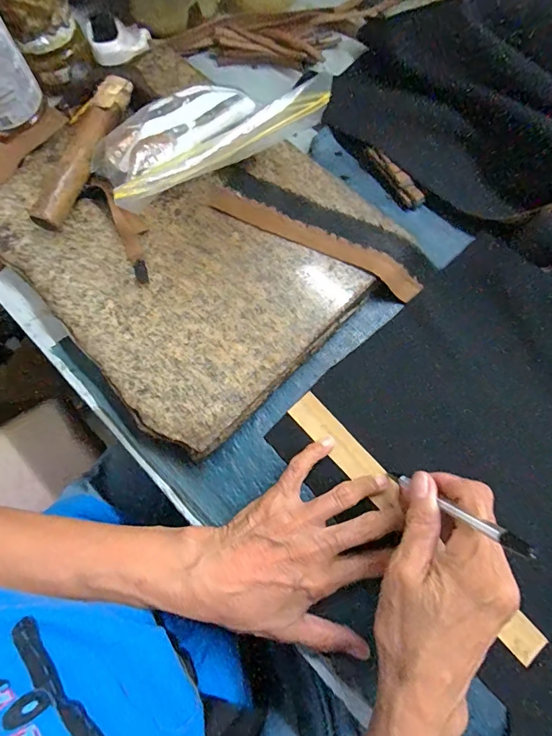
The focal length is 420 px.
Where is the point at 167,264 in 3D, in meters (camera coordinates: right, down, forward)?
(-0.091, -0.087, 0.355)

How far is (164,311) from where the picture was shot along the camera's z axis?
13.49 inches

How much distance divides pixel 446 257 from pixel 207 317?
22.2cm

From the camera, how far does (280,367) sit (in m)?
0.33

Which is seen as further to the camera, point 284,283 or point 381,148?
point 381,148

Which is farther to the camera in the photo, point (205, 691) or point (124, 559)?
point (205, 691)

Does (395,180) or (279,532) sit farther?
(395,180)

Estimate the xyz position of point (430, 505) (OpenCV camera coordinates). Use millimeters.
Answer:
(94, 84, 258)

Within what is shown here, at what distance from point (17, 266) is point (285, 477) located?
0.28 meters

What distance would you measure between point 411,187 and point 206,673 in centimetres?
44.1

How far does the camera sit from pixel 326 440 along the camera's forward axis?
0.33m

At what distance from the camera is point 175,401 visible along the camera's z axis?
32.3cm

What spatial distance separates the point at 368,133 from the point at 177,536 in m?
0.39

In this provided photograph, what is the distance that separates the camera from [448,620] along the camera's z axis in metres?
0.22

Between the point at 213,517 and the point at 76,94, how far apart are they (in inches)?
16.16

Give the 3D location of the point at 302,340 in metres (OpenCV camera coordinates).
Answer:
(0.021, -0.022, 0.335)

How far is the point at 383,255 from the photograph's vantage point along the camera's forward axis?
354 mm

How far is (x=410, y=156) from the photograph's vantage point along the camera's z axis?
39.1 cm

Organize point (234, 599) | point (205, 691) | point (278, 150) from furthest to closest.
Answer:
point (278, 150) > point (205, 691) > point (234, 599)

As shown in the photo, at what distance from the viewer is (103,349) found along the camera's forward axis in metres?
0.33

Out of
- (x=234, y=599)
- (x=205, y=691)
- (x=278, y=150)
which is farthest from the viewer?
(x=278, y=150)

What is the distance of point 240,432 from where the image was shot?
0.34m
